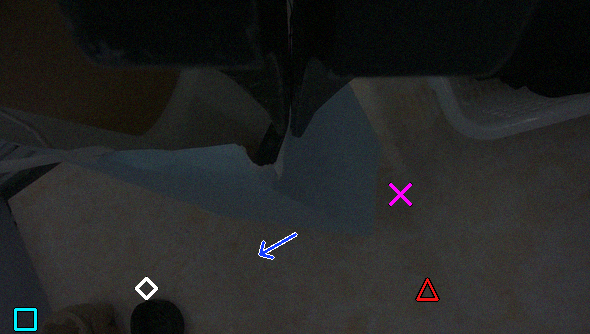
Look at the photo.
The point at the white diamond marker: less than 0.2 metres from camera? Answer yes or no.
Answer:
No.
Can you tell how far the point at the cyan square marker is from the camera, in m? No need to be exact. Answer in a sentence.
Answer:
That's 0.59 metres.
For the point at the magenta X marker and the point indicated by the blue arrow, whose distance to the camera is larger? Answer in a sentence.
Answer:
The point indicated by the blue arrow is the more distant one.
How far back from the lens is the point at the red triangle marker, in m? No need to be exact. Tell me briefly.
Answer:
Approximately 0.39 metres.
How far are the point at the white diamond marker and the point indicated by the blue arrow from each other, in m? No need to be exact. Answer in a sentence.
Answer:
It's about 0.23 metres.
